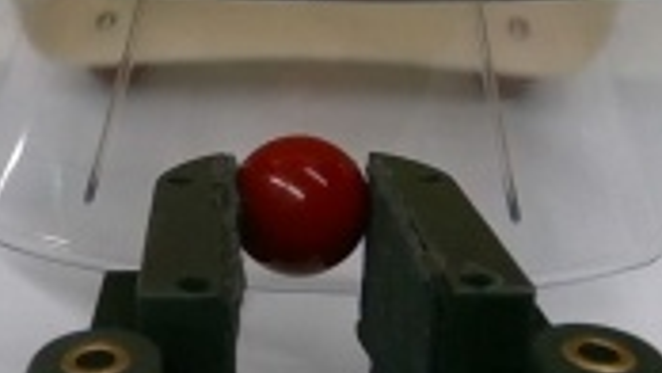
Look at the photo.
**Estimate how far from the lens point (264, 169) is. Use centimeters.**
about 10.3 cm

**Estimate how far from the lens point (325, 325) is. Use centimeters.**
about 16.4 cm

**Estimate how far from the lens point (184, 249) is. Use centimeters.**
about 8.0 cm

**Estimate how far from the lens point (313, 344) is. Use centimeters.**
about 16.1 cm

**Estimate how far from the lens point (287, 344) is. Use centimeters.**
about 16.1 cm

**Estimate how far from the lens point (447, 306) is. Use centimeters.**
about 7.4 cm

